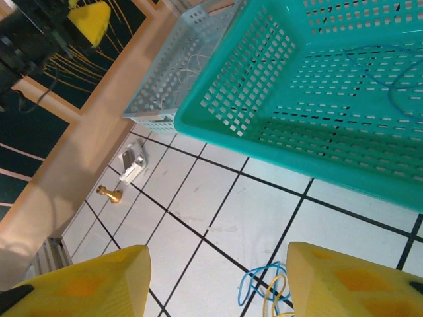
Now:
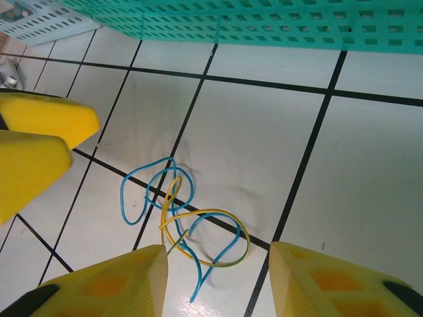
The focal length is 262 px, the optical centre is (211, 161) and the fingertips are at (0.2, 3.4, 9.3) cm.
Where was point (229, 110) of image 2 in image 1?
[326, 229]
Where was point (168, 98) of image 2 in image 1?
[272, 205]
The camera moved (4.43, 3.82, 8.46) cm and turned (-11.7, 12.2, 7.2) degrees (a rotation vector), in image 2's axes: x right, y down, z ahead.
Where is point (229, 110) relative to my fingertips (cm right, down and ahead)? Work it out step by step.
Match in image 1: (326, 229)
Lens distortion: small
Without the rotation = (326, 229) rotated by (11.7, -12.2, -7.2) degrees = (266, 161)
Shift in y = 161 - 110 = 51 px
Pixels from centre = 161 - 161 = 0 px
Depth = (focal length * move down - pixels from centre * move ahead) / shift = (262 * 3.82 - 0 * 8.46) / 51 = (1000.84 - 0) / 51 = 1000.84 / 51 = 19.6 cm
Right of the camera = (x - centre x) * depth / focal length = (229 - 211) * 19.6 / 262 = 1.3 cm
Down from the camera = (y - centre y) * depth / focal length = (110 - 161) * 19.6 / 262 = -3.8 cm
From the fingertips = (right, down, depth) - fingertips = (1.3, -3.8, 19.6) - (0.2, 3.4, 9.3) = (1.1, -7.2, 10.3) cm
Between the fingers? no
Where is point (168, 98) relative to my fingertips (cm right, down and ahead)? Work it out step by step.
Match in image 1: (272, 205)
Lens distortion: small
Without the rotation = (272, 205) rotated by (11.7, -12.2, -7.2) degrees = (216, 146)
Shift in x = 216 - 168 = 48 px
Pixels from centre = 216 - 211 = 5 px
Depth = (focal length * move right - pixels from centre * move ahead) / shift = (262 * 4.43 - 5 * 8.46) / 48 = (1160.66 - 42.3) / 48 = 1118.36 / 48 = 23.3 cm
Right of the camera = (x - centre x) * depth / focal length = (168 - 211) * 23.3 / 262 = -3.8 cm
Down from the camera = (y - centre y) * depth / focal length = (98 - 161) * 23.3 / 262 = -5.6 cm
From the fingertips = (right, down, depth) - fingertips = (-3.8, -5.6, 23.3) - (0.2, 3.4, 9.3) = (-4.0, -9.0, 14.0) cm
Between the fingers? no
